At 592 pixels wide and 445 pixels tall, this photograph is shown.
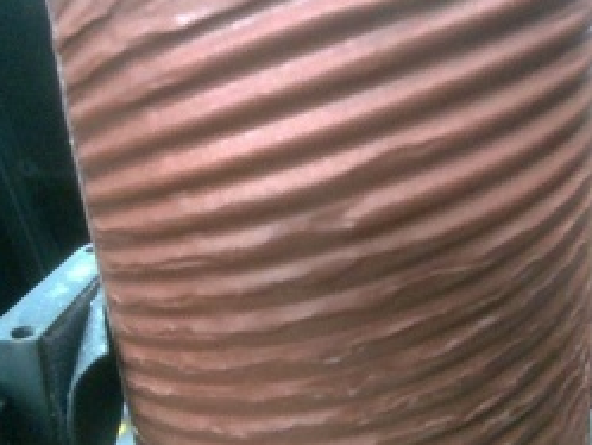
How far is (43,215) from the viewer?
1.412m

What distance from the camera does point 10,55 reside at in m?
1.253

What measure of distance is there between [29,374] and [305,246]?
4.1 cm

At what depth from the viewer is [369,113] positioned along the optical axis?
49mm

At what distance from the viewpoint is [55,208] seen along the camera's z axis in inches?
55.17

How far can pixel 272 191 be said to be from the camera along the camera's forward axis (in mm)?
50

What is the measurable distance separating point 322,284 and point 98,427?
43mm

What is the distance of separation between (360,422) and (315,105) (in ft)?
0.112

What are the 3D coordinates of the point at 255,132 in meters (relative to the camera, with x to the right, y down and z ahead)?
(-0.004, -0.009, 0.049)

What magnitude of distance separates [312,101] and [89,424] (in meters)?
0.054

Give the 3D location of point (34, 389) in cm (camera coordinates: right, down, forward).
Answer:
(-3.3, 2.1, 6.6)

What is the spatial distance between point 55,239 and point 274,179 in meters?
1.548

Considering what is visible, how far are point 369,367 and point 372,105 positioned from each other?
2.7 centimetres

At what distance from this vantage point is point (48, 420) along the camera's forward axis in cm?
6.7

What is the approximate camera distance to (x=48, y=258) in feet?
4.683

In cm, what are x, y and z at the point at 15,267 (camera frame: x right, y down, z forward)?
(-77.1, 12.4, 142.3)

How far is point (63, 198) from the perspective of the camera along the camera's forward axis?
137.4cm

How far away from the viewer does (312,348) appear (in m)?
0.054
